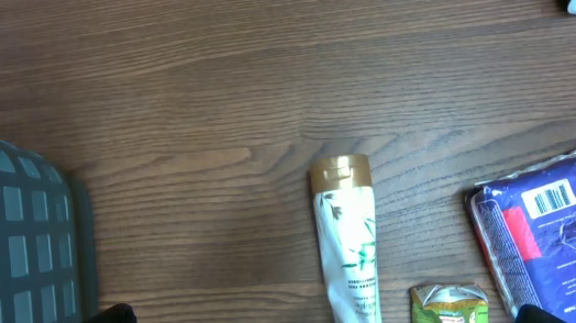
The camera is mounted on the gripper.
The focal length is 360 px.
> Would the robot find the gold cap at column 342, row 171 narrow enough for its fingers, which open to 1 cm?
no
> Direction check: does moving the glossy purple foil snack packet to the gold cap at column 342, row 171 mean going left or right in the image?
left
